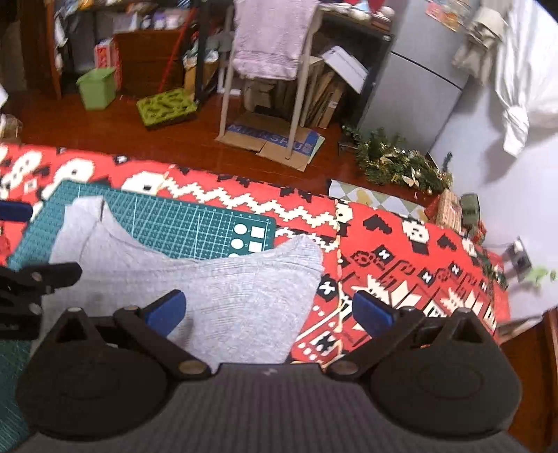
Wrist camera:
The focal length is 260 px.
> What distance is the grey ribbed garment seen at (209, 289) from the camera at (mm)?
218mm.
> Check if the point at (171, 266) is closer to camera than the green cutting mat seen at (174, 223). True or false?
True.
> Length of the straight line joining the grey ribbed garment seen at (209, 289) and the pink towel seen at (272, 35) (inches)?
37.1in.
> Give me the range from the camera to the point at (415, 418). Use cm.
3.4cm.
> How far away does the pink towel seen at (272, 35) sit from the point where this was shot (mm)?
761mm.
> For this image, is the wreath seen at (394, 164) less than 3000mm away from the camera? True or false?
True.
